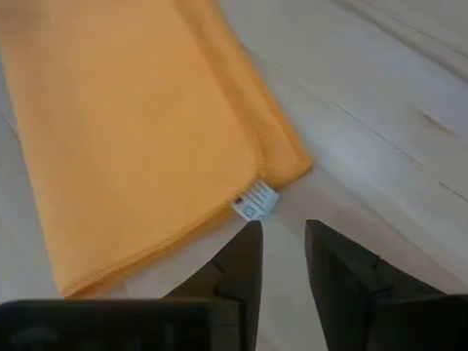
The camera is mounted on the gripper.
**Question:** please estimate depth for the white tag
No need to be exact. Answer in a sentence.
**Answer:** Along the camera's viewing axis, the white tag is 6 in out.

